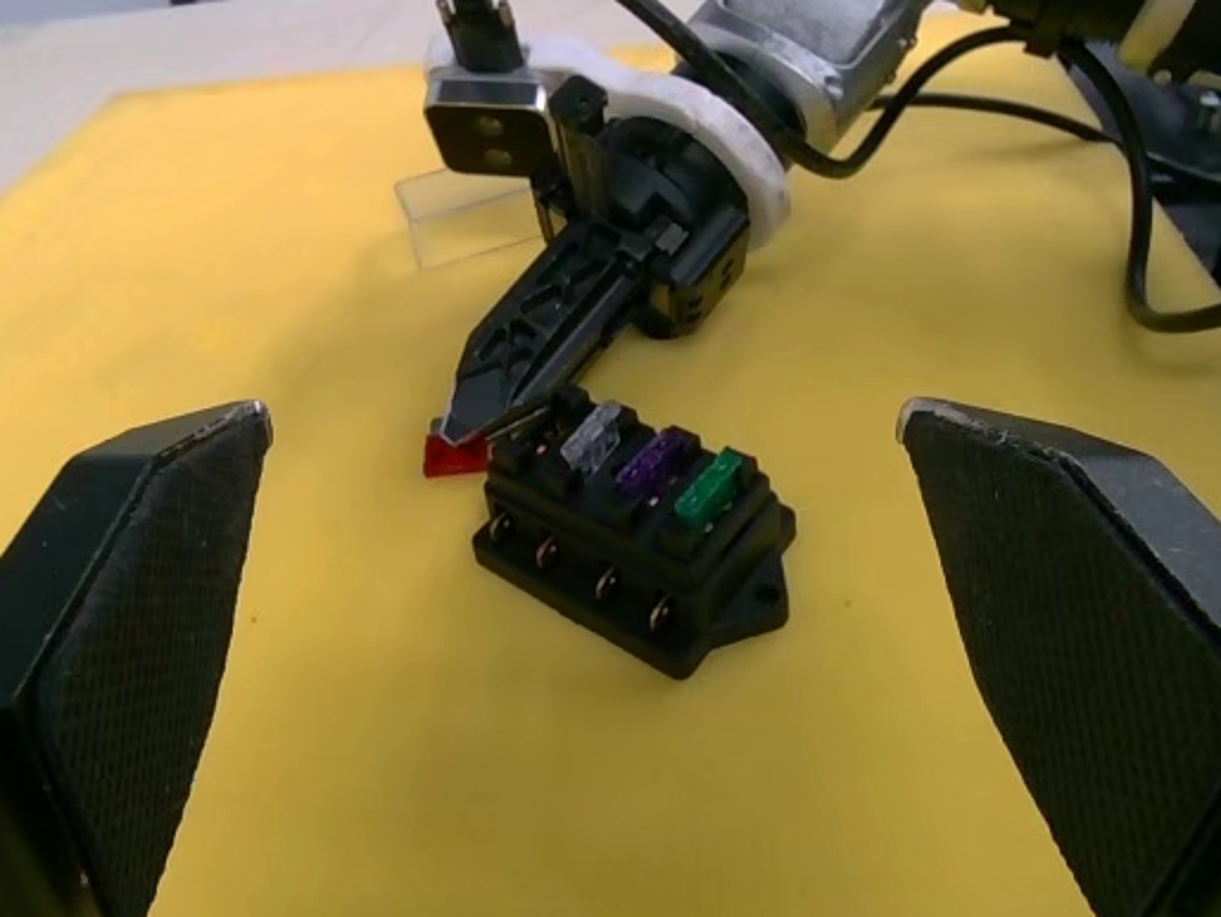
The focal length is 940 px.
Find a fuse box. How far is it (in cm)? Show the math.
Position in the image: (633, 526)
Opposite edges: (495, 459), (788, 605)
Size in pixels = sqrt((788 - 495)**2 + (605 - 459)**2) = 327 px
Actual size ~ 7.1 cm
Distance from the camera = focal length * actual size / size in pixels = 940 * 7.1 / 327 = 20.4 cm
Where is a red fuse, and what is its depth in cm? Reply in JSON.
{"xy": [454, 454], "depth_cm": 24.9}
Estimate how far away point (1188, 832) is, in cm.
6.0
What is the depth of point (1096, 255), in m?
0.273
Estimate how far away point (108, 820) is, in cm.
6.5
